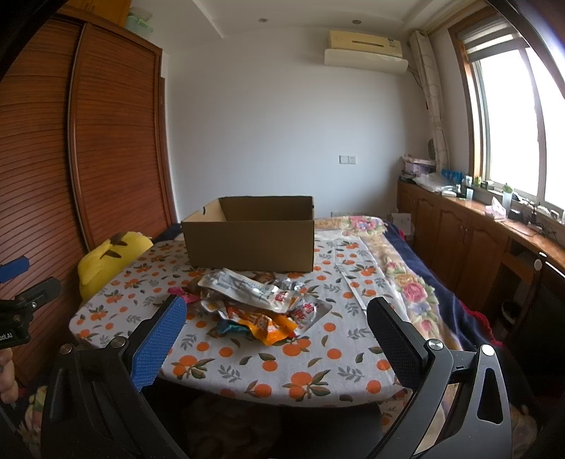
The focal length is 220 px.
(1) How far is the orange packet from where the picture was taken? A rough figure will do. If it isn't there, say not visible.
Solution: 0.3 metres
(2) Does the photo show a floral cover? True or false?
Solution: True
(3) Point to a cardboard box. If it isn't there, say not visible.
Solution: (x=250, y=240)
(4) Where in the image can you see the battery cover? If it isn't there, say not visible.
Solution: not visible
